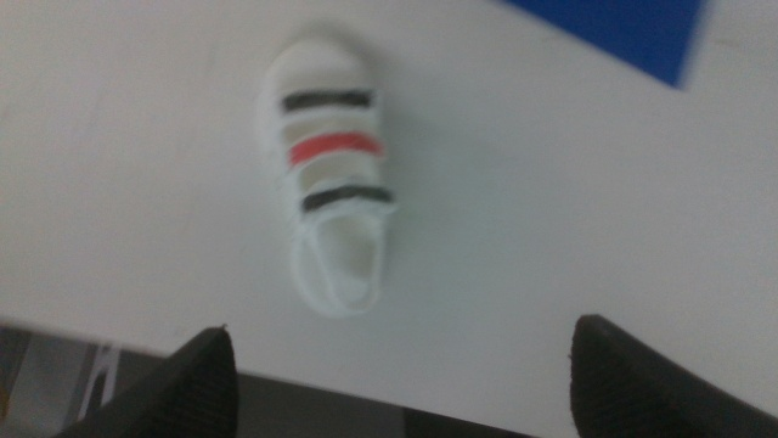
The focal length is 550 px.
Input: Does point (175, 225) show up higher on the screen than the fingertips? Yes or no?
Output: yes
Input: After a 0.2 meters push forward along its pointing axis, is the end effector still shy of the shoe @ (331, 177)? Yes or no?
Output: no
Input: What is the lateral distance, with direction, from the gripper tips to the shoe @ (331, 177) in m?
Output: left: 0.028 meters
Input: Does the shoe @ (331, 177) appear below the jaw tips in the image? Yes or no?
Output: no
